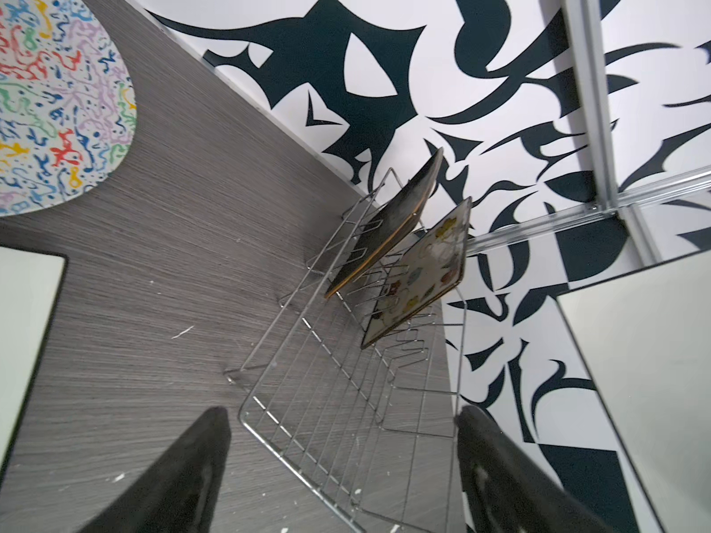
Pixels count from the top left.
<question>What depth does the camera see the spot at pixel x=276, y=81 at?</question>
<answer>45.8 cm</answer>
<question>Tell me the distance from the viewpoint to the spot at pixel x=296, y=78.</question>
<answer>45.6 cm</answer>
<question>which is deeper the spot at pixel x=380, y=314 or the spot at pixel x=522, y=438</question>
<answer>the spot at pixel x=522, y=438</answer>
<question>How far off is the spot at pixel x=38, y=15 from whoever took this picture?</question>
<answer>24.7 cm</answer>
